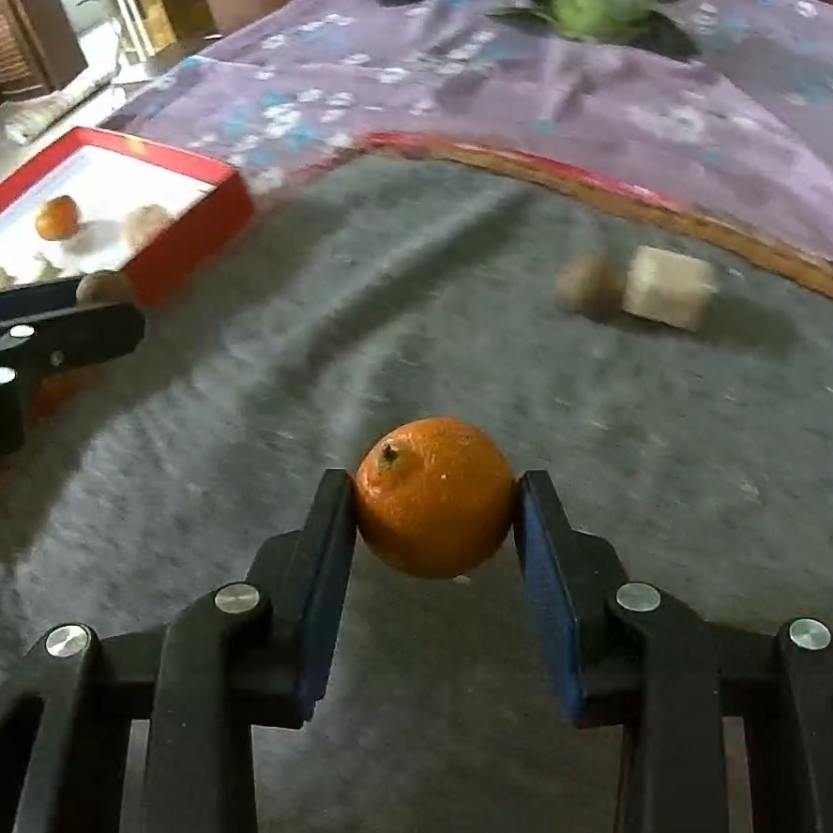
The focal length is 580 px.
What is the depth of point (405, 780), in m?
0.128
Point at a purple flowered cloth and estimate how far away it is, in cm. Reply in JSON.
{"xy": [786, 130], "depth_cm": 26.3}
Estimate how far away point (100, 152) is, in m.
0.402
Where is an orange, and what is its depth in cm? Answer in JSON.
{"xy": [431, 486], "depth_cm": 10.6}
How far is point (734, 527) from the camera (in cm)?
16.1
